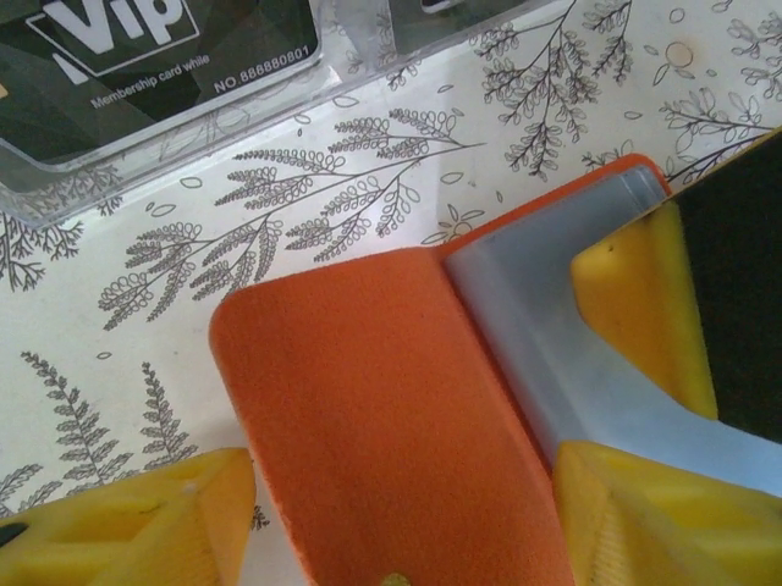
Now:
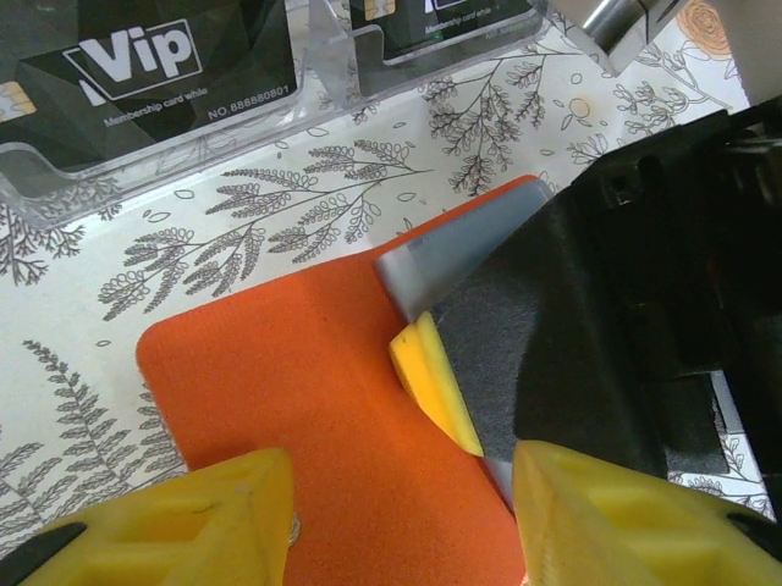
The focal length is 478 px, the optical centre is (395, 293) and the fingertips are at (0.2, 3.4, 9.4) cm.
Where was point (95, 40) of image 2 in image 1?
[62, 3]
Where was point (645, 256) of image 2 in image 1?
out of view
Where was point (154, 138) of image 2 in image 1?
[153, 118]
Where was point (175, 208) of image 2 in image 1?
[181, 199]
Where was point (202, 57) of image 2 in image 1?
[197, 17]
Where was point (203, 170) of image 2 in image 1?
[212, 153]
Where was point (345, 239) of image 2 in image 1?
[376, 232]
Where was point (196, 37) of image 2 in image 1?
out of view
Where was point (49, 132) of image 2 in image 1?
[28, 118]
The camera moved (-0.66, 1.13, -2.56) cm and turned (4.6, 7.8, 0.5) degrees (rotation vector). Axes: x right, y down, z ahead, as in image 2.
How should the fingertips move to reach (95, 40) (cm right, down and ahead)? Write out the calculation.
Match in image 1: (62, 3)
Lens distortion: small
Corrected for the turn = (62, 3) rotated by (-4.6, -7.8, -0.5) degrees = (-29, 28)
Shift in x = -29 - 95 = -124 px
Pixels from centre = -29 - 395 = -424 px
Depth = (focal length * move right - pixels from centre * move ahead) / shift = (478 * (-0.66) - (-424) * (-2.56)) / (-124) = (-315.48 - 1085.44) / (-124) = -1400.92 / (-124) = 11.3 cm
Right of the camera ~ -7.2 cm
Down from the camera ~ -6.1 cm
From the fingertips = (right, down, depth) - fingertips = (-7.2, -6.1, 11.3) - (0.2, 3.4, 9.4) = (-7.4, -9.5, 1.9) cm
Between the fingers? no
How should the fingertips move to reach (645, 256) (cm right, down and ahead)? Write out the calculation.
Match in image 1: out of view, so can't triangulate
Estimated depth ~ 8.4 cm
Right of the camera = (x - centre x) * depth / focal length = (645 - 395) * 8.4 / 478 = 4.4 cm
Down from the camera = (y - centre y) * depth / focal length = (256 - 293) * 8.4 / 478 = -0.7 cm
From the fingertips = (right, down, depth) - fingertips = (4.4, -0.7, 8.4) - (0.2, 3.4, 9.4) = (4.2, -4.1, -1.0) cm
Between the fingers? no
